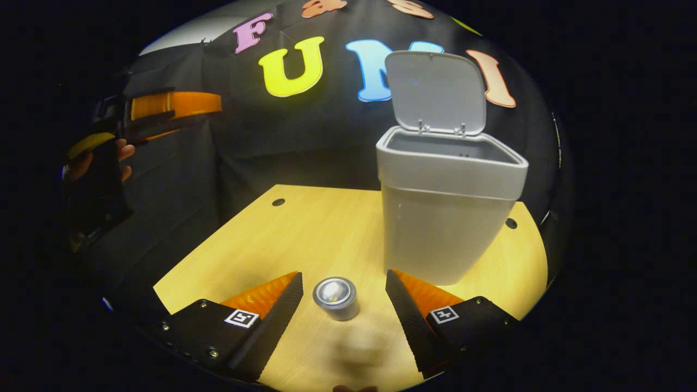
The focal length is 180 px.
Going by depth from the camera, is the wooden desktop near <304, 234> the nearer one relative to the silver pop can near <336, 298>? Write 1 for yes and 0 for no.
0

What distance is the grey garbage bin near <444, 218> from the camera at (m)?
0.198 m

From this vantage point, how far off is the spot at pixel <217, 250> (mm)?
417 mm

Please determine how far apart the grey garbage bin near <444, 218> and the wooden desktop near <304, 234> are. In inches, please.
14.4 in

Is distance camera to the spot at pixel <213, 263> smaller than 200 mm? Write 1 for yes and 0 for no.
0

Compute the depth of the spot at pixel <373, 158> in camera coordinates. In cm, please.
57.7 cm

